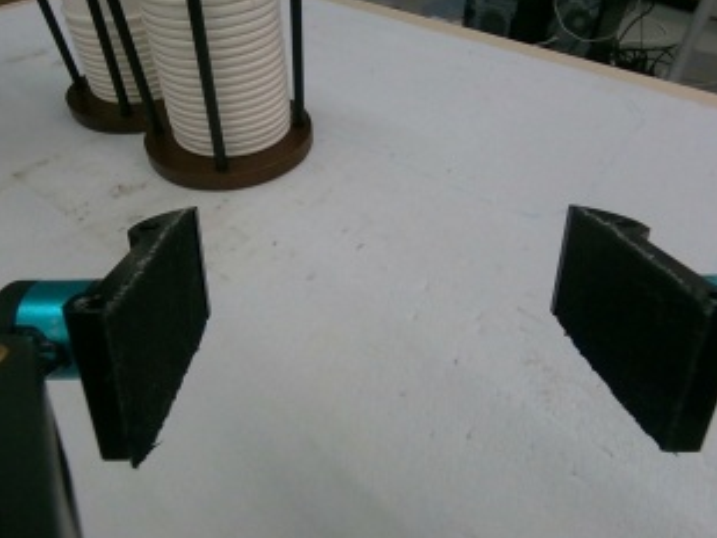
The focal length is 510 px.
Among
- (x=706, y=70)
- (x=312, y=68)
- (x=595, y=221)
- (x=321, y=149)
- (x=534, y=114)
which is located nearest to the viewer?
(x=595, y=221)

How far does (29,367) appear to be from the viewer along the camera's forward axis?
63 mm

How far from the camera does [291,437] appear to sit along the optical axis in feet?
0.618

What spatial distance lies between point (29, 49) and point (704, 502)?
1.873 ft

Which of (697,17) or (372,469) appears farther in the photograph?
(697,17)

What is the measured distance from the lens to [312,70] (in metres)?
0.411

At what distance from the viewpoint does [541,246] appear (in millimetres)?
264

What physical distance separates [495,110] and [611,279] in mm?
300

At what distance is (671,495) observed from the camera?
176mm

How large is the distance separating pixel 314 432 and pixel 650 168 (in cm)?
26.4

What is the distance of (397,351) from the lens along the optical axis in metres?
0.217

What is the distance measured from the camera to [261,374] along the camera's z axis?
0.208m

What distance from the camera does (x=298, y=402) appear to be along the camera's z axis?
0.199m

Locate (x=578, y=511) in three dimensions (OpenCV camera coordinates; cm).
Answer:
(7.4, 8.1, 17.2)

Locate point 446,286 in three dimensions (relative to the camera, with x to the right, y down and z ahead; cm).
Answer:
(4.2, 0.8, 24.4)

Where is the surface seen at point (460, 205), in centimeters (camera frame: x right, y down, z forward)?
(5.7, -3.6, 28.8)

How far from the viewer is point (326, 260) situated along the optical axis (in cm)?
25.5

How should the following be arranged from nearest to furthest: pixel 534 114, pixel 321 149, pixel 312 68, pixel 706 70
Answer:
pixel 321 149, pixel 534 114, pixel 312 68, pixel 706 70

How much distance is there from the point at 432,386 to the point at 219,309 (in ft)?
0.336

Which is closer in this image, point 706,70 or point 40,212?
point 40,212

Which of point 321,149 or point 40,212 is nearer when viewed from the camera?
point 40,212

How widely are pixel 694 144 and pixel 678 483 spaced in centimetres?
24.6

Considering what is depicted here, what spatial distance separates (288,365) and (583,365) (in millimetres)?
123
